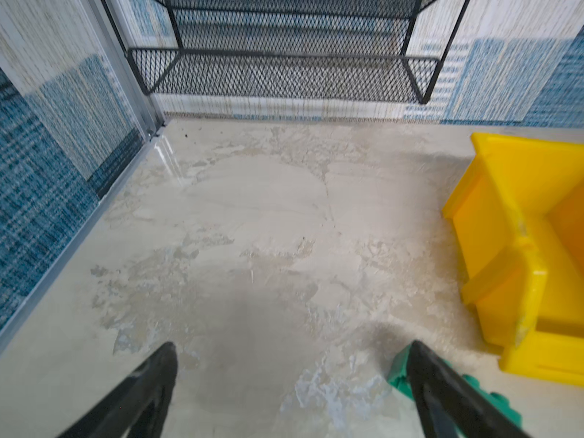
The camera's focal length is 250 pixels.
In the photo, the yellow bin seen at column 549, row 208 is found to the right of the gripper.
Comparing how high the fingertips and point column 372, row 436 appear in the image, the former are higher.
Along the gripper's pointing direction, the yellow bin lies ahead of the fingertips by 163 millimetres.
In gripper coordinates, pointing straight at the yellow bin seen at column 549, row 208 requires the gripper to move down.
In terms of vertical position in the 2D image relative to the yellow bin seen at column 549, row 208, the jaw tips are further down.
